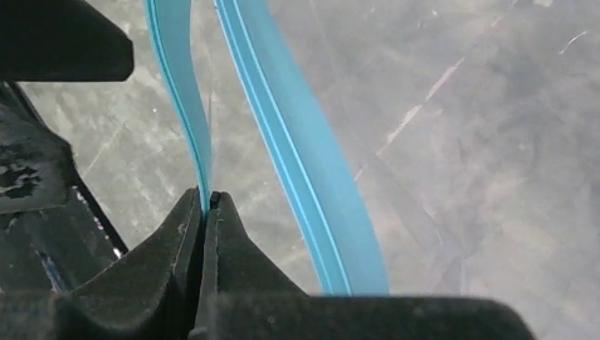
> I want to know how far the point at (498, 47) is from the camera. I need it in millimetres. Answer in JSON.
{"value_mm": 240}
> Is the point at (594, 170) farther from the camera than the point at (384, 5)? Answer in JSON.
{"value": false}
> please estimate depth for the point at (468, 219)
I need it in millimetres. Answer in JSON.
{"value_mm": 248}
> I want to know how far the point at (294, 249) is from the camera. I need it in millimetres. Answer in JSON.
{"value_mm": 289}
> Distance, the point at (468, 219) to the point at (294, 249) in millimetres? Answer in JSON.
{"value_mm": 88}
